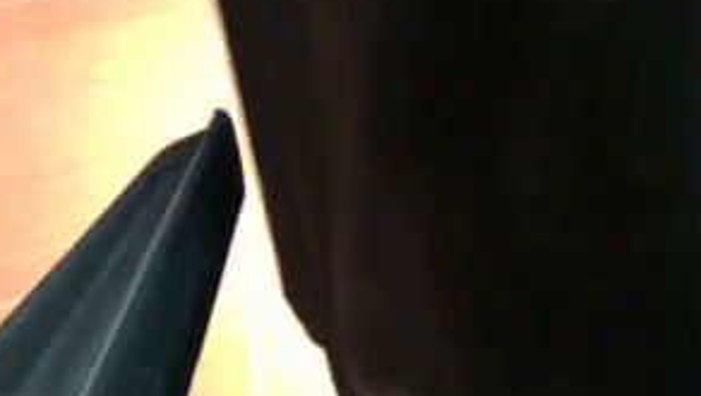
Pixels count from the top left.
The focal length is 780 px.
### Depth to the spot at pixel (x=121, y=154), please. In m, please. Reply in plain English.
The camera is separated from the spot at pixel (x=121, y=154) by 1.53 m.

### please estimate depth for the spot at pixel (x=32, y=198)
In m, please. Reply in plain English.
The distance from the camera to the spot at pixel (x=32, y=198) is 1.50 m.

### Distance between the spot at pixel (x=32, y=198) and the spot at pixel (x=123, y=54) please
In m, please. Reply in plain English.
A string stretched from the spot at pixel (x=32, y=198) to the spot at pixel (x=123, y=54) would measure 0.38 m.

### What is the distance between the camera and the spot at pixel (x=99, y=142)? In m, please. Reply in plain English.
From the viewpoint of this photo, the spot at pixel (x=99, y=142) is 1.56 m away.

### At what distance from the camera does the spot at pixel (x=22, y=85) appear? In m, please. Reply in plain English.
The spot at pixel (x=22, y=85) is at a depth of 1.69 m.

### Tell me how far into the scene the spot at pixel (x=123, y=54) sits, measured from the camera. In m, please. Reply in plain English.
In this image, the depth of the spot at pixel (x=123, y=54) is roughly 1.70 m.

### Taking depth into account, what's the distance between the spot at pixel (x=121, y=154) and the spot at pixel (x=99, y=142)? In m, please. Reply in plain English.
Straight-line distance, the spot at pixel (x=121, y=154) to the spot at pixel (x=99, y=142): 0.06 m.

